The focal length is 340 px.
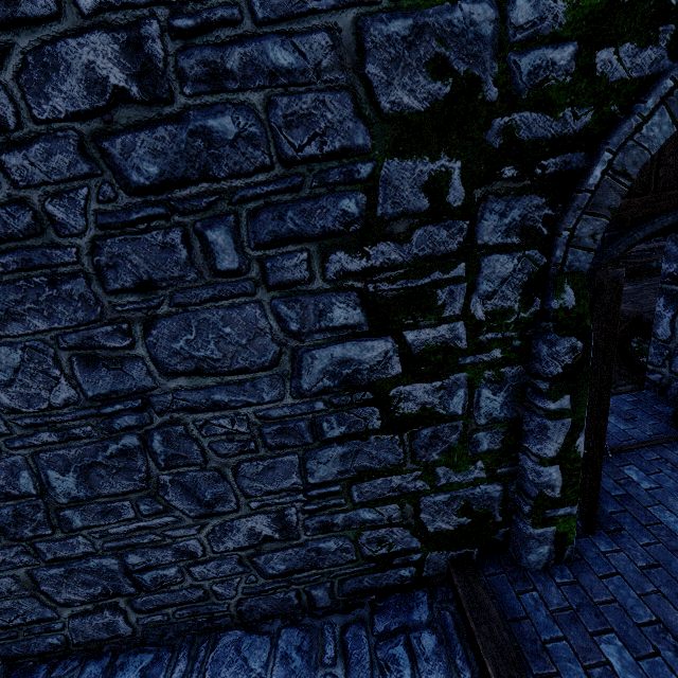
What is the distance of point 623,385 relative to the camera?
5535 millimetres

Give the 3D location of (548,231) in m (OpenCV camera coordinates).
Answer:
(1.44, -0.74, 2.33)

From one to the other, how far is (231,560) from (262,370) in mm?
1971

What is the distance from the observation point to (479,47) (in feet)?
6.39

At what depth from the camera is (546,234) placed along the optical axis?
7.65 feet

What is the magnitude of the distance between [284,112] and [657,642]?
179 inches

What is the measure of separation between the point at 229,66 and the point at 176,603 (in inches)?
174

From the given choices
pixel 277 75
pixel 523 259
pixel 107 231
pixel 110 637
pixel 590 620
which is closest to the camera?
pixel 277 75

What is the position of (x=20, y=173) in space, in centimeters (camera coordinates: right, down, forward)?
(-188, -98, 200)

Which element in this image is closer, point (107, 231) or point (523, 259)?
point (107, 231)

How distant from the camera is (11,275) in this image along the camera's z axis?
2.18 meters

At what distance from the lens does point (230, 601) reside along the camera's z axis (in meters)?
3.31

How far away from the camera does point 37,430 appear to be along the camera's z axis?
2.56 metres

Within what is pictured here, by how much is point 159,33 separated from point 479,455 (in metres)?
3.60

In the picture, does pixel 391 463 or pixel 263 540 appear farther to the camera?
pixel 263 540

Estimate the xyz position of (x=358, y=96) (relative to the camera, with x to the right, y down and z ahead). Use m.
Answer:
(0.11, -1.42, 1.99)

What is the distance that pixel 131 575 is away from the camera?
312 centimetres

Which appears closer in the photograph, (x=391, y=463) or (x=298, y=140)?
(x=298, y=140)

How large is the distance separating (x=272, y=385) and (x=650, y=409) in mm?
5555

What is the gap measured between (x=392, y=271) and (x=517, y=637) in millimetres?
3073

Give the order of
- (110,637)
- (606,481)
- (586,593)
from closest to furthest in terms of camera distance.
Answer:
(586,593), (110,637), (606,481)

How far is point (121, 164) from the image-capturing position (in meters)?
2.02

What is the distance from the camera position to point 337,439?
277 centimetres
